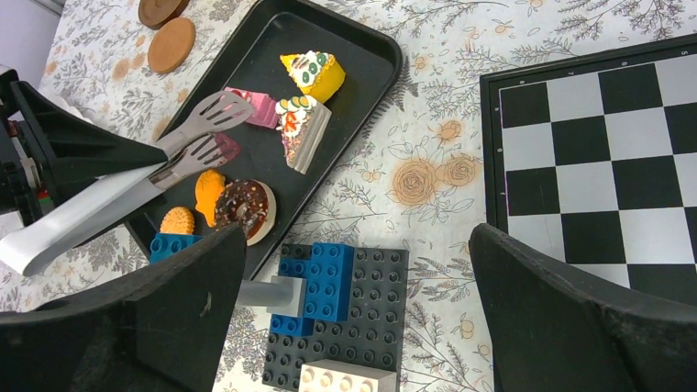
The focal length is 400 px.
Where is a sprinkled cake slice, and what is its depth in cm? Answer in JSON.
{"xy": [305, 115], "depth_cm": 38.8}
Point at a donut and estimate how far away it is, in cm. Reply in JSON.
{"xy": [246, 207], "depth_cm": 39.1}
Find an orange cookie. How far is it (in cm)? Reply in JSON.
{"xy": [179, 218], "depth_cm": 45.1}
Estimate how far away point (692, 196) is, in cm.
24.9
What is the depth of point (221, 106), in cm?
36.9
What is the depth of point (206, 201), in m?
0.44
